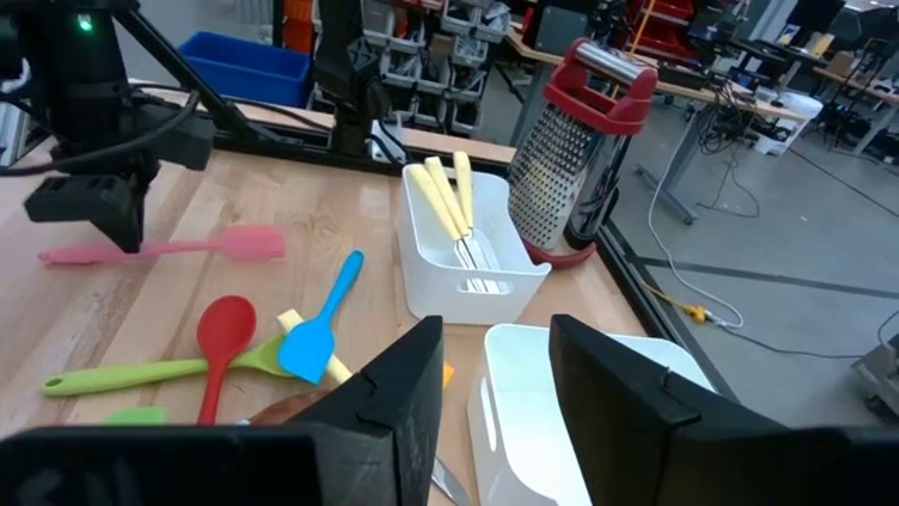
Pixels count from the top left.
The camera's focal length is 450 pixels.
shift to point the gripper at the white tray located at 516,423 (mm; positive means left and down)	[-45, 219]
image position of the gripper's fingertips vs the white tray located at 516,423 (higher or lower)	higher
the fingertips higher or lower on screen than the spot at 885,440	higher
